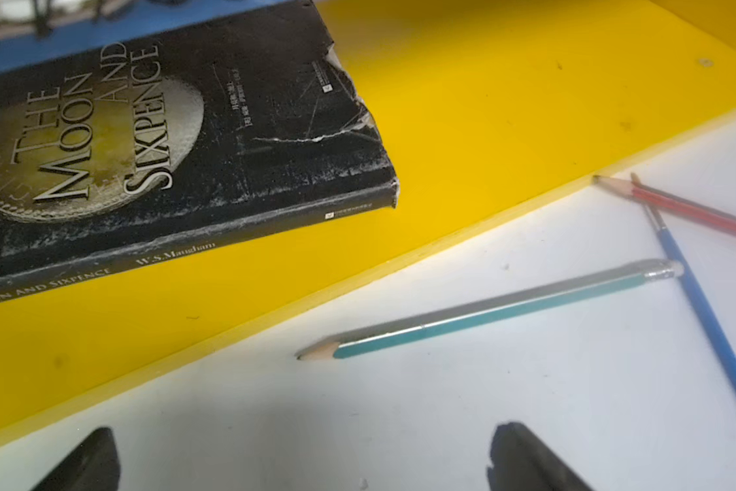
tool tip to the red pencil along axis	5 in.
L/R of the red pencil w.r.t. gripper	Right.
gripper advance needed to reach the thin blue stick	3 in.
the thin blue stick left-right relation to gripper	Right.
